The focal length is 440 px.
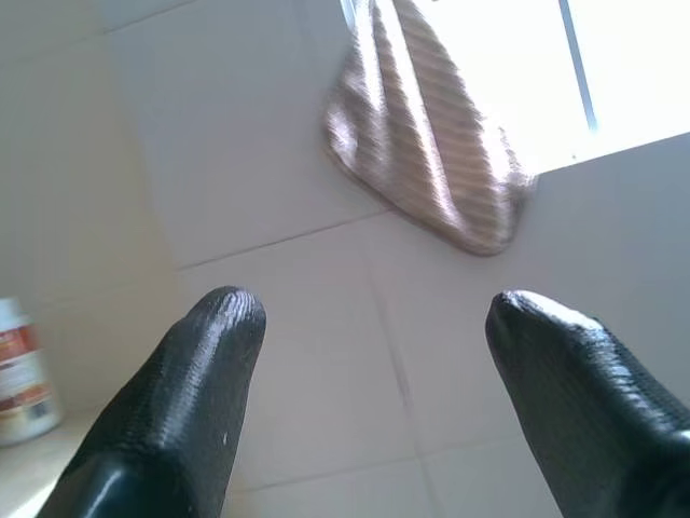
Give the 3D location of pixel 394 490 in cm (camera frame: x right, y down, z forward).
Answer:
(4.8, 24.7, 46.7)

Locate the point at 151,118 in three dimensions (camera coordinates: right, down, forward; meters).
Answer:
(-0.204, -0.145, 0.454)

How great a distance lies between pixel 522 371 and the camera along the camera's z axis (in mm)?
86

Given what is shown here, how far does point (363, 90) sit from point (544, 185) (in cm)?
19.2

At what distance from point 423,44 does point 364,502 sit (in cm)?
47.2

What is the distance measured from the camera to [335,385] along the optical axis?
46.2 cm

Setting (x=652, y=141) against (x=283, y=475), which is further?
(x=283, y=475)

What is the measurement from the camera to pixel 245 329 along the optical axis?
0.087m

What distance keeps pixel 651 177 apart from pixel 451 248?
191 mm

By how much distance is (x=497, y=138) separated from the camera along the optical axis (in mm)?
415

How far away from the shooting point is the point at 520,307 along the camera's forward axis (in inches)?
3.48

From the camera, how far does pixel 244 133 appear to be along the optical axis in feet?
1.448

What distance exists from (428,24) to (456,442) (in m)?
0.417

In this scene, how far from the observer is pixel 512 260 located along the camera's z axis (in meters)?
0.421

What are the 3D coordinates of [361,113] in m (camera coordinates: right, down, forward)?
(0.012, -0.135, 0.412)

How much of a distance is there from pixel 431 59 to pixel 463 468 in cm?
41.0

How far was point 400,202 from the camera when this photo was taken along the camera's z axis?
42.0 cm

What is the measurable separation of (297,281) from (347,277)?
53 millimetres

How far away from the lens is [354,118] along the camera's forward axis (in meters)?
0.413
